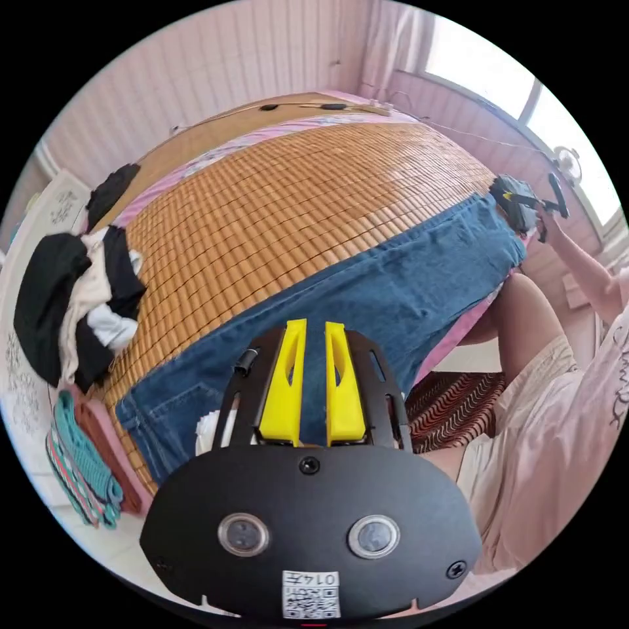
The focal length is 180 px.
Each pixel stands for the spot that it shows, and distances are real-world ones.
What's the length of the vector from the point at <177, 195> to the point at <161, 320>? 0.475 m.
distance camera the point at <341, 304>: 0.311 m.
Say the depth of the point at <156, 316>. 0.324 m.
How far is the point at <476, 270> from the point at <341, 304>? 0.362 m.
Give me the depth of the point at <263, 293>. 0.332 m.
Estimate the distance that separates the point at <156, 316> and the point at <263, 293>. 0.270 m.
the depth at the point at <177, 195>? 0.439 m.
